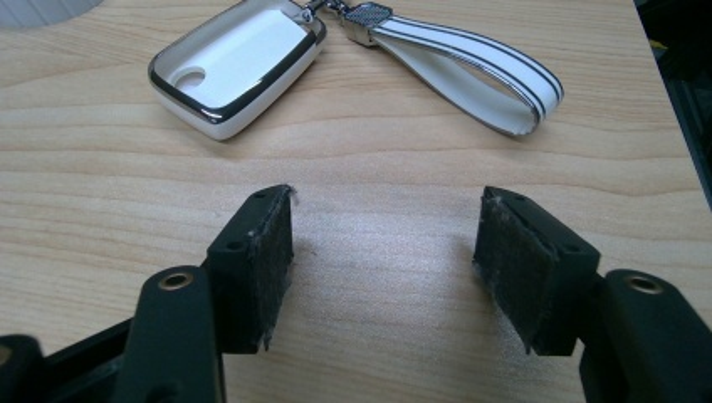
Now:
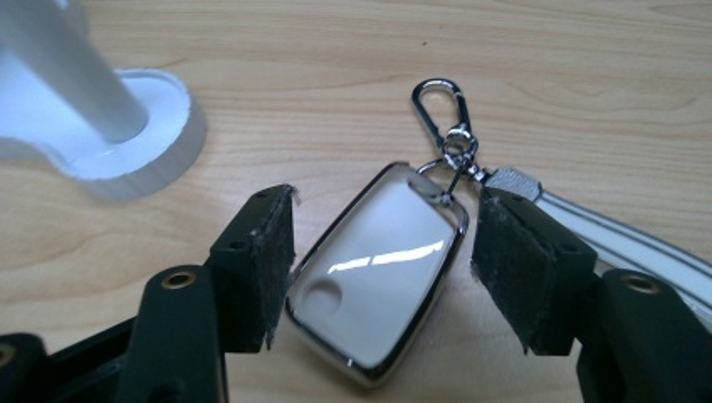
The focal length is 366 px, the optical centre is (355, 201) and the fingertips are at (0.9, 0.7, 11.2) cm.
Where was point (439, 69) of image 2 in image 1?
out of view
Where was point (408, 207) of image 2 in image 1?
[278, 24]
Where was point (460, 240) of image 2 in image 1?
[315, 42]
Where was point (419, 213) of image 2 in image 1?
[285, 28]
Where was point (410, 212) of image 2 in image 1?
[278, 27]
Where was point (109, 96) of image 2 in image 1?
out of view
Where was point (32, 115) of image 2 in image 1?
out of view
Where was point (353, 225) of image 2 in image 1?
[228, 34]
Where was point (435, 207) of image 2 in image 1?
[300, 24]
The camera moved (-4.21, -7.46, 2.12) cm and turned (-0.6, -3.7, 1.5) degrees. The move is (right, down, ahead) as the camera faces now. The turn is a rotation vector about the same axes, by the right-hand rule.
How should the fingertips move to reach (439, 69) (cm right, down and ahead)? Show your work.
In image 1: out of view, so can't triangulate
Estimated depth: about 17.4 cm
Right of the camera = (x - centre x) * depth / focal length = (439 - 355) * 17.4 / 366 = 4.0 cm
Down from the camera = (y - centre y) * depth / focal length = (69 - 201) * 17.4 / 366 = -6.3 cm
Offset = (right, down, depth) - fingertips = (4.0, -6.3, 17.4) - (0.9, 0.7, 11.2) = (3.1, -7.0, 6.2) cm
Would closing now pinch that exact spot? no
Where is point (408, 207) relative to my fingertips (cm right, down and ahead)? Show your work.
In image 1: (278, 24)
Lens distortion: small
Corrected for the turn = (278, 24) rotated by (0.6, 3.7, -1.5) degrees = (297, 23)
Disparity in y = 23 - 207 = -184 px
Pixels from centre = 23 - 201 = -178 px
Depth = (focal length * move down - pixels from centre * move ahead) / disparity = (366 * (-7.46) - (-178) * 2.12) / (-184) = (-2730.36 - (-377.36)) / (-184) = -2353 / (-184) = 12.8 cm
Right of the camera = (x - centre x) * depth / focal length = (408 - 355) * 12.8 / 366 = 1.9 cm
Down from the camera = (y - centre y) * depth / focal length = (207 - 201) * 12.8 / 366 = 0.2 cm
Offset = (right, down, depth) - fingertips = (1.9, 0.2, 12.8) - (0.9, 0.7, 11.2) = (1.0, -0.5, 1.6) cm
Would closing now pinch that exact spot? no
